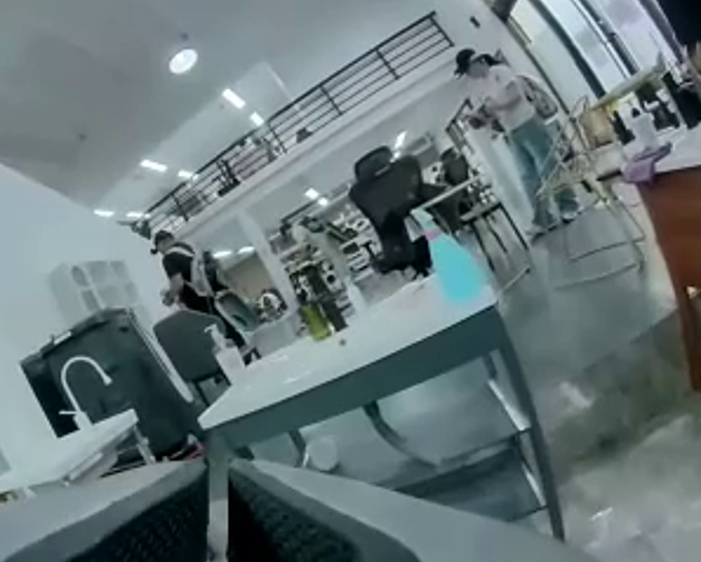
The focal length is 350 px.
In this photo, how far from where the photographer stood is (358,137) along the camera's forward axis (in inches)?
240.79

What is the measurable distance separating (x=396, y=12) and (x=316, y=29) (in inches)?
57.62

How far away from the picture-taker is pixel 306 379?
74.7 cm

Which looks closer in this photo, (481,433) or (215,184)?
(481,433)

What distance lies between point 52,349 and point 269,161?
5.594 meters

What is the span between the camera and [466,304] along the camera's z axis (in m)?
0.711

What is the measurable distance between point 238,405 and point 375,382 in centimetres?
32.4

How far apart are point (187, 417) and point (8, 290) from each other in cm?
191.7

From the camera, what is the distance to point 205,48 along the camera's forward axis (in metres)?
5.294

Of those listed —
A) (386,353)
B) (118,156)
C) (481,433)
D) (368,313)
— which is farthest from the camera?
(118,156)

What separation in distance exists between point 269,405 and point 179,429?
4.586ft

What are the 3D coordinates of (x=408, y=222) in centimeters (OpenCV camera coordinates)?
(38.2, -38.0, 242.4)

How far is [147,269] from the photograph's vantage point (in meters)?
4.200

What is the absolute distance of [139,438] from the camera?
1234 millimetres

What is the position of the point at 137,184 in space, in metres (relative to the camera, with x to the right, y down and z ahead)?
(-4.132, -2.027, 6.109)

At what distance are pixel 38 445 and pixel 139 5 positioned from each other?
5826 mm

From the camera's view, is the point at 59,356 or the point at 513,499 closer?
the point at 513,499

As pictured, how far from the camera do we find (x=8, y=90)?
3.266 metres

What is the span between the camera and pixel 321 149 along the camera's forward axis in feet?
20.160

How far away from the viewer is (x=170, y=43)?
15.643 feet

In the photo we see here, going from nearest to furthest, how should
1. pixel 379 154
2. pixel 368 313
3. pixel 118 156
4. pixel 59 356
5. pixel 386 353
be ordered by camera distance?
pixel 386 353
pixel 368 313
pixel 59 356
pixel 379 154
pixel 118 156

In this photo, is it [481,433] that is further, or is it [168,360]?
[168,360]

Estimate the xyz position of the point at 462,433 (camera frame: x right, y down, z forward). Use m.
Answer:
(0.296, 0.375, 0.898)
